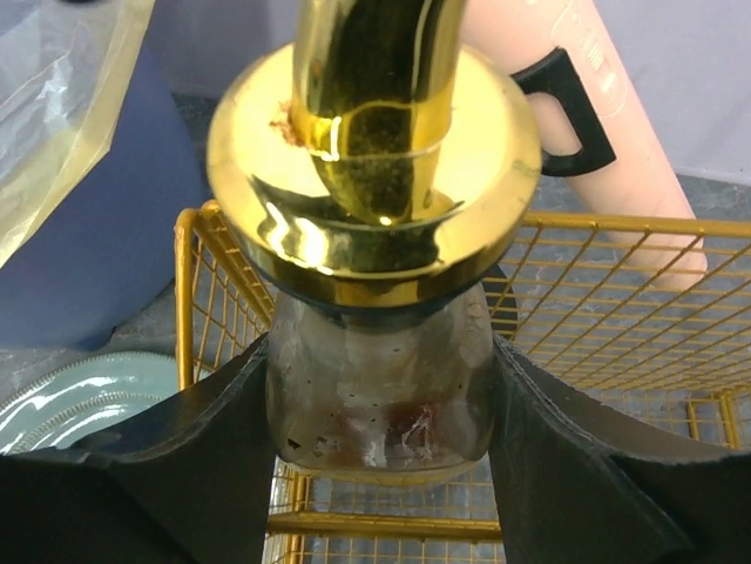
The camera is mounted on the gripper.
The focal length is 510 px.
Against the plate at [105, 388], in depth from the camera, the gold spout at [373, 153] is closer.
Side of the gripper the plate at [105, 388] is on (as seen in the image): left
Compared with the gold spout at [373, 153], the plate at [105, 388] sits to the left in the photo.
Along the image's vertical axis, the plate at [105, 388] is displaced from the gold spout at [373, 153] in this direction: down.
